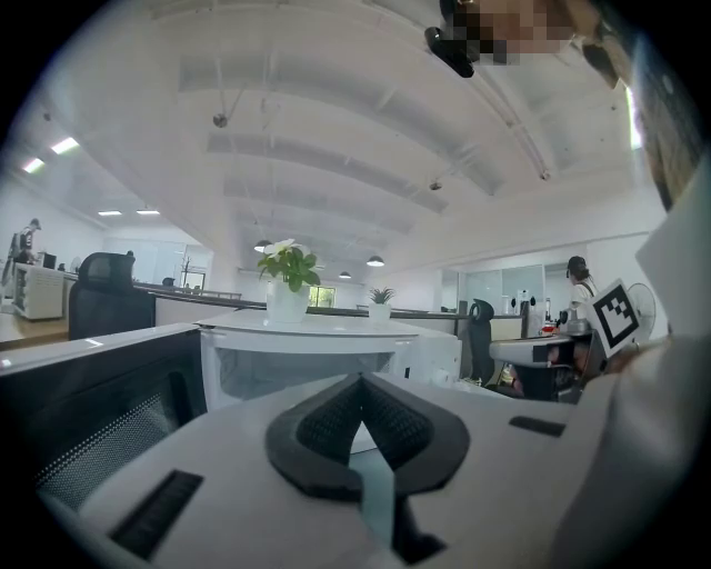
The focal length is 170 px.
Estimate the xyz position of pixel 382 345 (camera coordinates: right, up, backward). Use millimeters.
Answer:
(41, -96, -263)

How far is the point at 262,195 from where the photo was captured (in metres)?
3.372

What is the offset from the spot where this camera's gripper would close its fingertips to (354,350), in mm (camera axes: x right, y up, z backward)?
(-12, -45, -136)

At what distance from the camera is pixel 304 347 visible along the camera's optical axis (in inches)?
8.65

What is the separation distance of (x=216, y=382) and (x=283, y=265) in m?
0.206

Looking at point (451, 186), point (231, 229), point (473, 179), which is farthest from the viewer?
point (231, 229)

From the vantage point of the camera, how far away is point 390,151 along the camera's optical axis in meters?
2.437

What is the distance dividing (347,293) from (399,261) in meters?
2.221

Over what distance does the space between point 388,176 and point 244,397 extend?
381.7cm

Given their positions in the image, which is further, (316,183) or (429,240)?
(429,240)

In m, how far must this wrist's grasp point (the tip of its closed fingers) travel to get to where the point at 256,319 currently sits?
0.244

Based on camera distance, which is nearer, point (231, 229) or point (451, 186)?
point (451, 186)

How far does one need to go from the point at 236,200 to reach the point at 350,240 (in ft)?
11.182

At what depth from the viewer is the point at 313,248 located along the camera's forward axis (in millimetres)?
5570

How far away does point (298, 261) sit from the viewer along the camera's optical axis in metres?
0.274

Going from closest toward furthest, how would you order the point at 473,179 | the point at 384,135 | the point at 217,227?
the point at 384,135, the point at 473,179, the point at 217,227

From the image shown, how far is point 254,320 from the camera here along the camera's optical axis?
0.832 ft

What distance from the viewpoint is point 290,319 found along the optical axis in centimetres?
26.9

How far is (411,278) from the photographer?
16.417 ft

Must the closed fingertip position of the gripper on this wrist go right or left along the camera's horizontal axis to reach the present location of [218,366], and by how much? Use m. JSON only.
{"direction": "left", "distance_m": 0.206}

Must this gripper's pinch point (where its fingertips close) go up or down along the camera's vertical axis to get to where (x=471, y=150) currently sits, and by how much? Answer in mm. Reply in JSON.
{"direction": "up", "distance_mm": 2257}

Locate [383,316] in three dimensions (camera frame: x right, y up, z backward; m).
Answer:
(0.061, -0.070, -0.384)

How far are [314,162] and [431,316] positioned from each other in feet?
11.139

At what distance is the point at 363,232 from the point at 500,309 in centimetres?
443.8

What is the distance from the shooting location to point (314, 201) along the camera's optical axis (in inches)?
148.30

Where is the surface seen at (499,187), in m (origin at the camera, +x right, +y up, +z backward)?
(2.854, 1.995, -2.479)

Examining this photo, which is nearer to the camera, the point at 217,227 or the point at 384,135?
the point at 384,135
